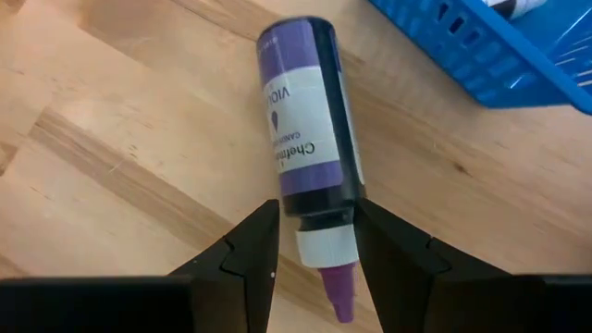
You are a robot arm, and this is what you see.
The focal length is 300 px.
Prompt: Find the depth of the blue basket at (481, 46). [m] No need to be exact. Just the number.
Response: 0.10

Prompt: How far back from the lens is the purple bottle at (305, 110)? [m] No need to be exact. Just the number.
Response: 0.11

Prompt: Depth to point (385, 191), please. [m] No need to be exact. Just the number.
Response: 0.14

